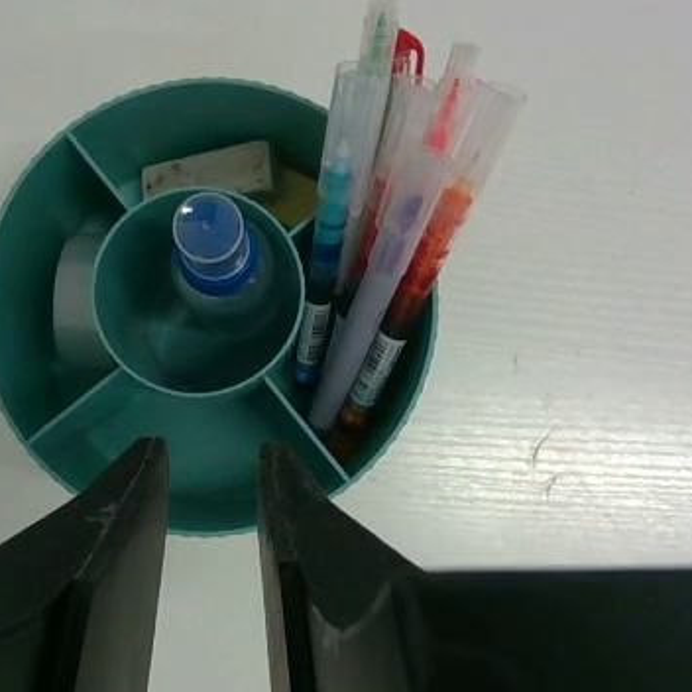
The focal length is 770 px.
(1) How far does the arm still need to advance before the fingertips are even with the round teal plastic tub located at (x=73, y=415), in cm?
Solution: 6.4 centimetres
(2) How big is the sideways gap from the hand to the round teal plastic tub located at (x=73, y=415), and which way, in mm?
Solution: 47 millimetres left
